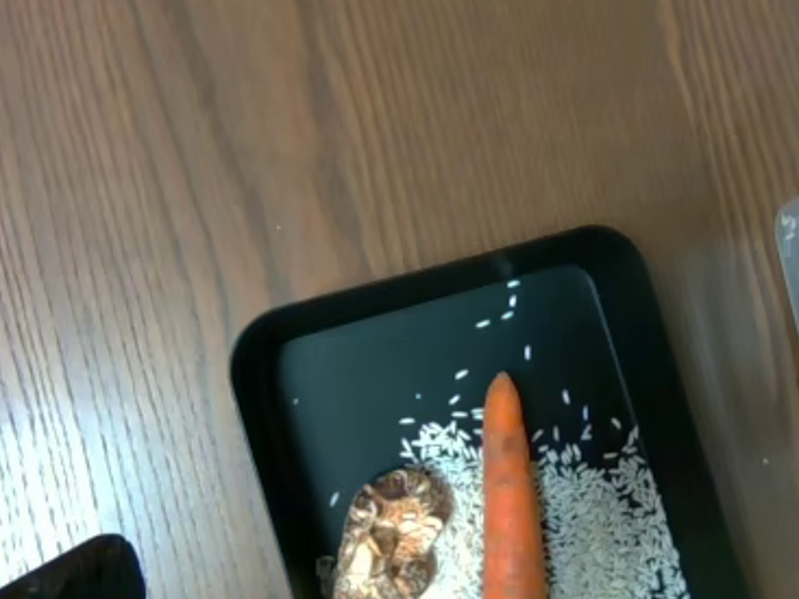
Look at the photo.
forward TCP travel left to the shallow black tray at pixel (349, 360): 212 mm.
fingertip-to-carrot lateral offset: Right 16 mm.
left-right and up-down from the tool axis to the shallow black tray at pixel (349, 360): Left 58 mm; down 87 mm.
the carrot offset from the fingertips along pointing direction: 162 mm.
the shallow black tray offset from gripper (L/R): Left 58 mm.
